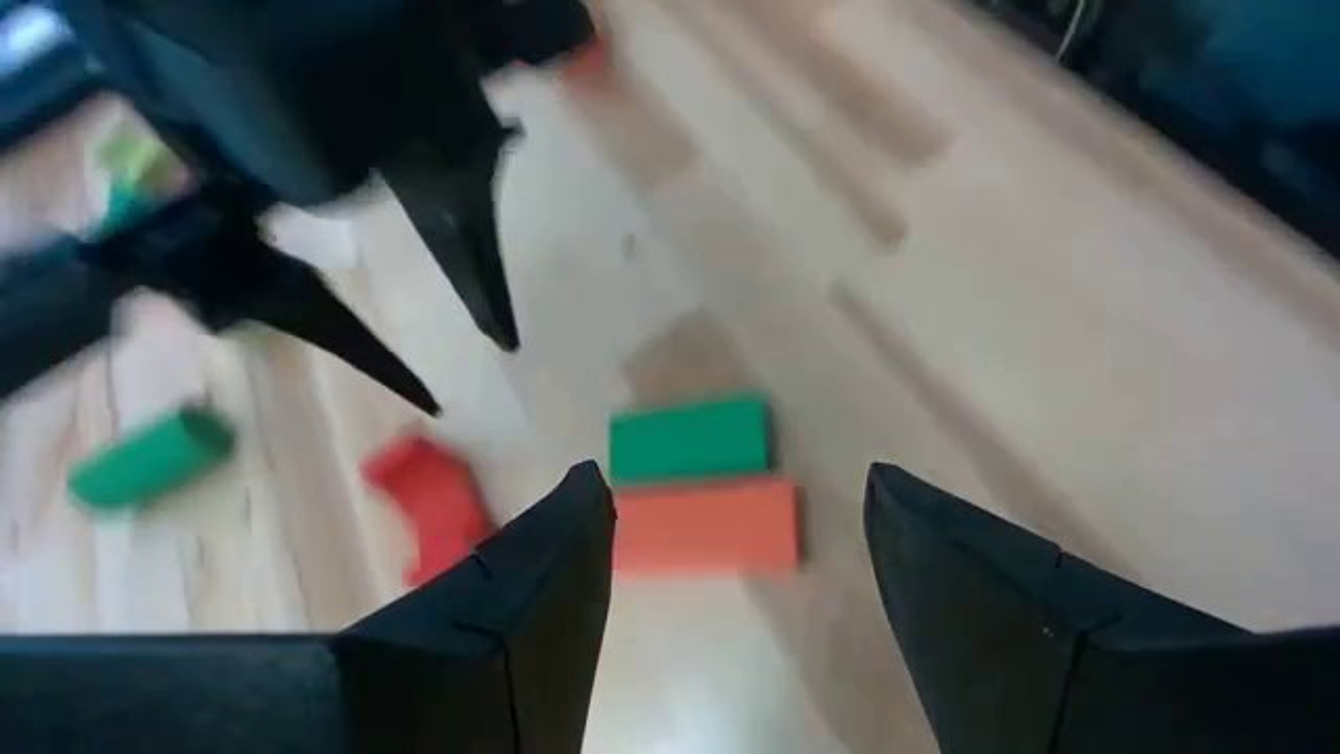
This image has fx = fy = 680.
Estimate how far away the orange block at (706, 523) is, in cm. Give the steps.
Actual size ≈ 3.0 cm
Edges: (706, 484), (706, 572)
Size in the image = 572 - 484 = 88 px
Distance from the camera = focal length · actual size / size in the image = 680 · 3.0 / 88 = 23.2 cm
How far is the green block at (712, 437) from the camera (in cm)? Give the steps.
Actual size ≈ 6.1 cm
Edges: (611, 448), (769, 431)
Size in the image = √((769 - 611)² + (448 - 431)²) = 159 px
Distance from the camera = focal length · actual size / size in the image = 680 · 6.1 / 159 = 26.1 cm
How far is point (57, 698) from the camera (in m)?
0.036
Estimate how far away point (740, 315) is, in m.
0.286
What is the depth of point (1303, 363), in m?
0.224
